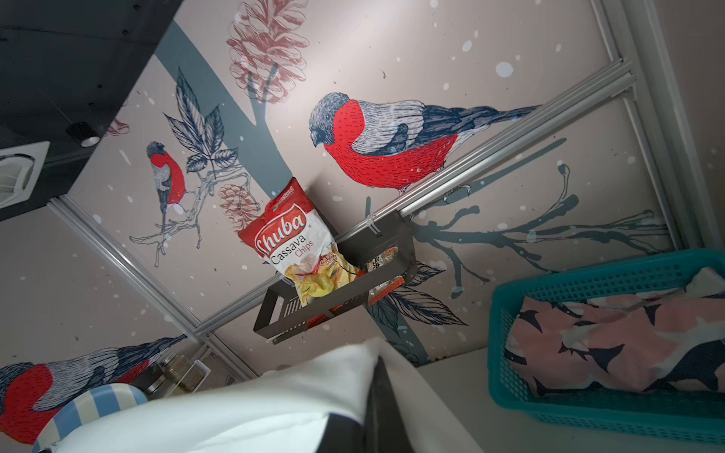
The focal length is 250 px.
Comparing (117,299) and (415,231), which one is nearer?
(415,231)

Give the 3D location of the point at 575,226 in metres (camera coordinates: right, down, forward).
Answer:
(0.426, 0.004, 0.507)

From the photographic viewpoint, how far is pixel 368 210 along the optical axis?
1.814ft

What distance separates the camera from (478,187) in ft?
1.692

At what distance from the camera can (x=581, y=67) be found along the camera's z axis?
0.387 metres

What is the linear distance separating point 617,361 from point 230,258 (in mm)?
820

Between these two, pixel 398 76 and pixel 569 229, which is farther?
pixel 569 229

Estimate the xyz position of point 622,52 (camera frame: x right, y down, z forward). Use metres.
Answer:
(0.375, -0.232, 0.365)

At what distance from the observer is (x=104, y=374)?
65.1 centimetres

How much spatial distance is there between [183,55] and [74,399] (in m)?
0.765

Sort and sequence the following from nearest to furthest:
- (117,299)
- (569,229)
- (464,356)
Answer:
1. (569,229)
2. (464,356)
3. (117,299)

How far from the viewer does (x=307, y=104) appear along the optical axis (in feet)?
1.612

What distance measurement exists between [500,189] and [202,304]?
87.2 cm

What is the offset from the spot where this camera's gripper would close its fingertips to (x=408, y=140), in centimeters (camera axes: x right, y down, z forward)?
(8.7, -19.8, 38.5)

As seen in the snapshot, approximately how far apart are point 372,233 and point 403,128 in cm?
20.1

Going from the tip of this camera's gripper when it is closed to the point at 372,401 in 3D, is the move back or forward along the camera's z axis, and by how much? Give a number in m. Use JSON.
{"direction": "back", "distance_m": 0.024}

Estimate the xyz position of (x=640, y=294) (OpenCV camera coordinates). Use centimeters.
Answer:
(50.5, 11.8, 45.9)

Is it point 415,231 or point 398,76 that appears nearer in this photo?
point 398,76

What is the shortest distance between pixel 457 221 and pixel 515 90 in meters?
0.247

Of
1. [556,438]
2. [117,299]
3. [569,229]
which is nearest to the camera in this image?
[556,438]

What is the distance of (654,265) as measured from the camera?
435 millimetres

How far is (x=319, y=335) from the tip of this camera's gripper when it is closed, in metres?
0.757

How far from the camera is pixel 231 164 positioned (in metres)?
0.578

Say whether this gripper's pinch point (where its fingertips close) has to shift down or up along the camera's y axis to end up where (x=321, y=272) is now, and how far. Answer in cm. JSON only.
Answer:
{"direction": "down", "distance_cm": 4.0}

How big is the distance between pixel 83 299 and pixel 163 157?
17.24 inches

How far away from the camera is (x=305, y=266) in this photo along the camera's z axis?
0.519 m

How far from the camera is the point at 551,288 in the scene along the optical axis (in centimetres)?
53.2
